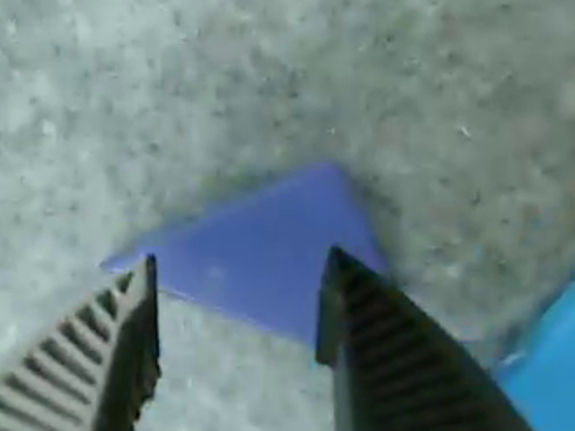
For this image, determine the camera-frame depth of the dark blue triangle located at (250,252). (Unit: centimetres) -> It's about 14.3 cm away.
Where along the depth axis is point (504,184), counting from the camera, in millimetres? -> Depth: 155 mm.
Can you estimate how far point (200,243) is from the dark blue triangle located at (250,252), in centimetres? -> Around 0.9 cm.
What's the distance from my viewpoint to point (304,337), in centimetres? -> The camera is 14.6 cm from point (304,337).
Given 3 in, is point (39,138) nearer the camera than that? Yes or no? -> No
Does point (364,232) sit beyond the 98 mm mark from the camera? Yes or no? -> Yes
